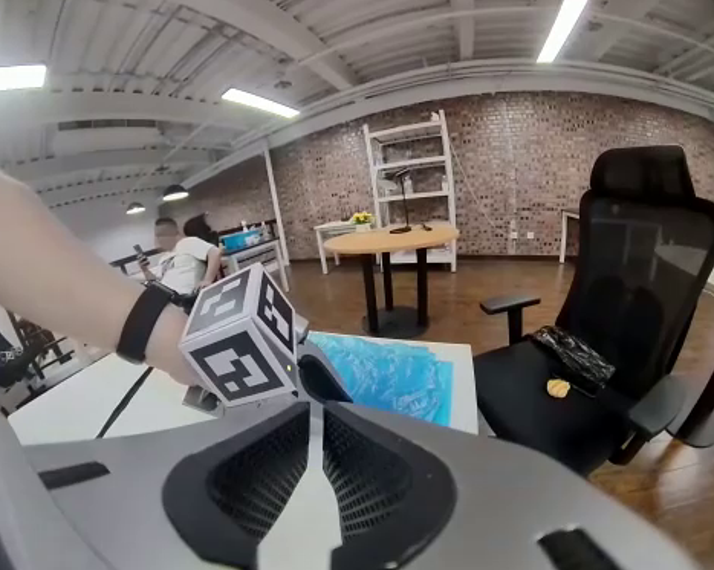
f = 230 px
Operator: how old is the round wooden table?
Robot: can't tell from the photo
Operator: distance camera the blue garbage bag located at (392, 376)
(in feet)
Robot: roughly 1.1 ft
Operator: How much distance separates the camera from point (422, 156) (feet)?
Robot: roughly 10.2 ft
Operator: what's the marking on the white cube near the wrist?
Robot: It has black and white square fiducial-style patterns on its faces.
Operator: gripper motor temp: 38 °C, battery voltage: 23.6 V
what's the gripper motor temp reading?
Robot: 38 °C
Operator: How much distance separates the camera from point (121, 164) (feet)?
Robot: roughly 8.1 ft
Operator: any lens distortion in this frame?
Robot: yes, strong wide-angle curving
